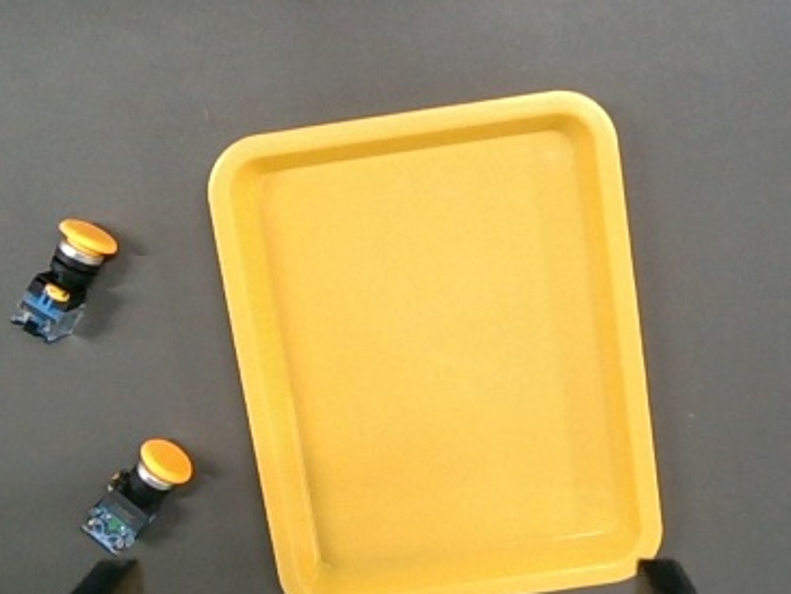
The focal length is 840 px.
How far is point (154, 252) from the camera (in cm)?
57.7
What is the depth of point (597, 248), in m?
0.561
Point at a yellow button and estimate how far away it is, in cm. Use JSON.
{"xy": [165, 458], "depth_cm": 57.4}
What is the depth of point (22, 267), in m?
0.580
